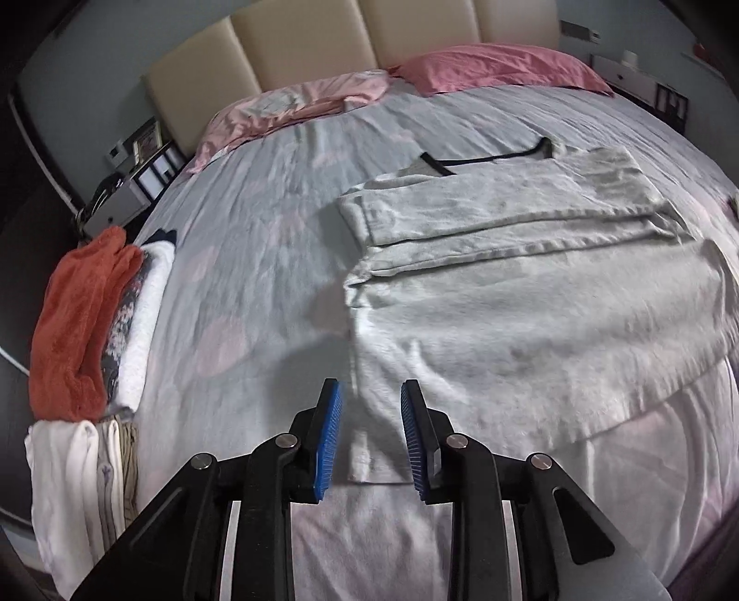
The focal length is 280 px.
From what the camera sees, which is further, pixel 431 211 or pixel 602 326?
pixel 431 211

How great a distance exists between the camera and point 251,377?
23.3 centimetres

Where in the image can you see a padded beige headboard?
(323, 42)

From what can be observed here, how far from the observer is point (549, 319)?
7.38 inches

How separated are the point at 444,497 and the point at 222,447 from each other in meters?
0.207

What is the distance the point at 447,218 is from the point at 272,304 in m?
0.200

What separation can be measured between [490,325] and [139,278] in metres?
0.462

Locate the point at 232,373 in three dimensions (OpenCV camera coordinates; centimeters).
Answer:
(-12.9, 5.7, 24.0)

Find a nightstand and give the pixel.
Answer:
(124, 199)

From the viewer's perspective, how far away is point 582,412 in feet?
0.473

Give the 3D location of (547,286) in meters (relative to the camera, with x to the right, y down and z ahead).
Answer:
(0.149, -0.022, 0.203)

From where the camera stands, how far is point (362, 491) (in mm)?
160

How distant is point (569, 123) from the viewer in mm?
370

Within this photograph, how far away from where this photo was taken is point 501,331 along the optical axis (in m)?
0.196

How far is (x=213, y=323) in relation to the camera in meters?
0.288

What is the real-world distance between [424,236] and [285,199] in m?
0.251

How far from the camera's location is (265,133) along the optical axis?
0.686m

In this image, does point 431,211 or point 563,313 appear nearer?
point 563,313

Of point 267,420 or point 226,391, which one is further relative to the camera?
point 226,391

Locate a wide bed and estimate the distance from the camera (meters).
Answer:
[258, 240], 0.355 meters
